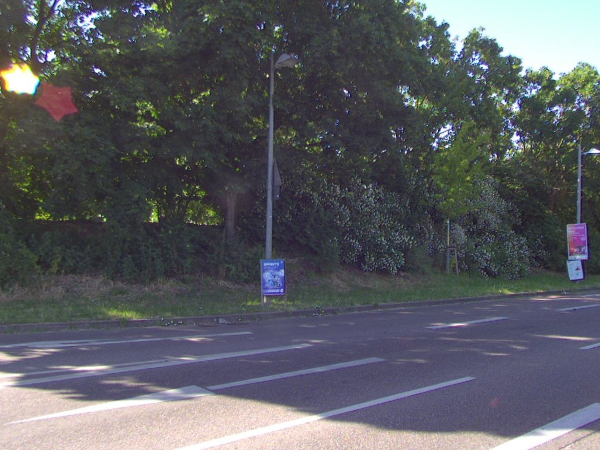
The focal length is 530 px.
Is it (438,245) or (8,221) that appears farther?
(438,245)

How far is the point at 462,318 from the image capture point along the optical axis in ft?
40.4

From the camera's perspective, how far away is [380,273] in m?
20.4

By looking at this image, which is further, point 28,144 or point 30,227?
point 30,227

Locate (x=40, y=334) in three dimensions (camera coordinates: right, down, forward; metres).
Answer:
(-4.62, 1.87, 9.25)

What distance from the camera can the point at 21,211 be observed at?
54.8 ft

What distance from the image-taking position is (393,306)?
15.0m

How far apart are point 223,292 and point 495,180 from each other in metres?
17.0

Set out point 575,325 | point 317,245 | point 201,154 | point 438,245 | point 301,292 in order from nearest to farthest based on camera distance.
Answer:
point 575,325, point 201,154, point 301,292, point 317,245, point 438,245

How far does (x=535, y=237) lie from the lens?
2947 centimetres

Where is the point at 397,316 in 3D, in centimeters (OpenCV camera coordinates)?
(232, 210, 1276)

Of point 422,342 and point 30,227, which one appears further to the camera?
point 30,227

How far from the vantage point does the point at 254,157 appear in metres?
16.3

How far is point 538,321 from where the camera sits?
39.2ft

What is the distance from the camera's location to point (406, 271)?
21407 mm

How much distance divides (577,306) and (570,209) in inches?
878

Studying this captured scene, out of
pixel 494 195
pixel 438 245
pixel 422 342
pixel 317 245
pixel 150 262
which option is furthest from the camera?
pixel 494 195

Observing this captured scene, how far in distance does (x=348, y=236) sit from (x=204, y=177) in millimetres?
6900

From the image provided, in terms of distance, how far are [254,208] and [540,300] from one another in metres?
9.94

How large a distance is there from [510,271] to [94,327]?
63.7ft

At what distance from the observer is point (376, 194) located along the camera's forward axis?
22805 mm

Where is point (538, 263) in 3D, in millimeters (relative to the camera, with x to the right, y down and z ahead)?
(12914, 2023, 29468)

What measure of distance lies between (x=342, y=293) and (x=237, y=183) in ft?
15.4
